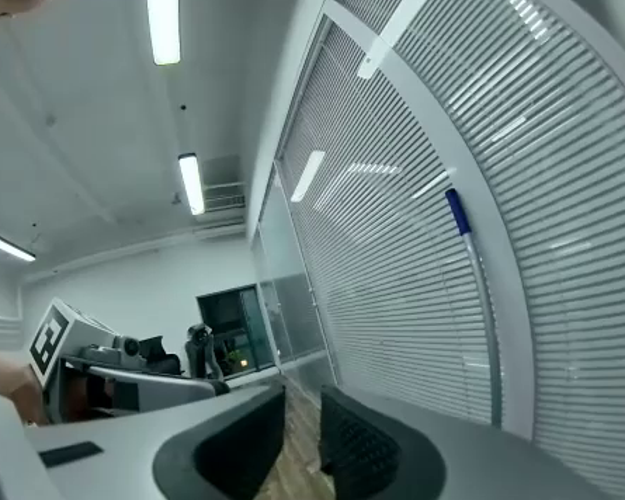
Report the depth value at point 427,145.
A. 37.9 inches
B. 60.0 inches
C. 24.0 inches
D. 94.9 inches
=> C. 24.0 inches
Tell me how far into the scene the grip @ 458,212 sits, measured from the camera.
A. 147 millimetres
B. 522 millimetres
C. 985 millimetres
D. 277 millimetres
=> B. 522 millimetres
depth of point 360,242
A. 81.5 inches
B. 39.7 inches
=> B. 39.7 inches
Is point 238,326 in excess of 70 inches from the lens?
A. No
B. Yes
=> B. Yes
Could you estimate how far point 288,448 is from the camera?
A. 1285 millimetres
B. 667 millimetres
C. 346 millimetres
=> A. 1285 millimetres
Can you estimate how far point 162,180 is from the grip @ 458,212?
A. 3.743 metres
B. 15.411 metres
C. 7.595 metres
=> A. 3.743 metres
